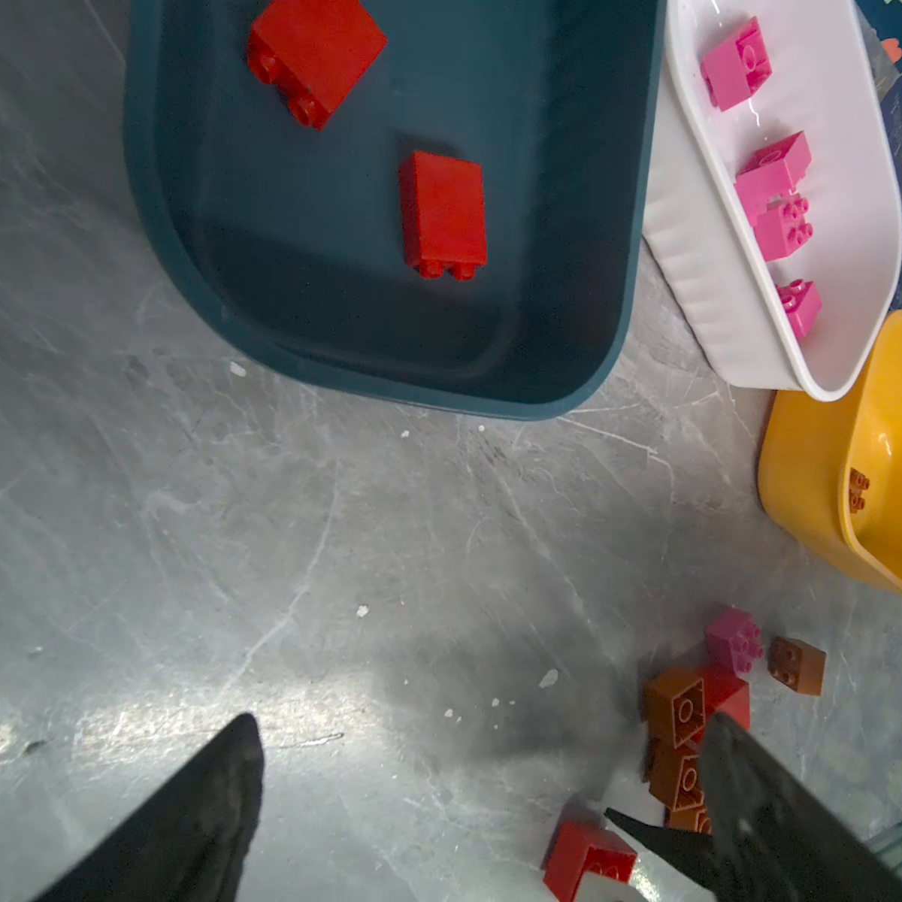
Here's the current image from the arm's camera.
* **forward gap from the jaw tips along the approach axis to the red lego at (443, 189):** 16.4cm
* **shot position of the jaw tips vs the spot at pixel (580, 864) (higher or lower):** higher
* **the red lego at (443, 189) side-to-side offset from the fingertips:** left by 2.1cm
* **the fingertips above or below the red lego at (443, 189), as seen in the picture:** below
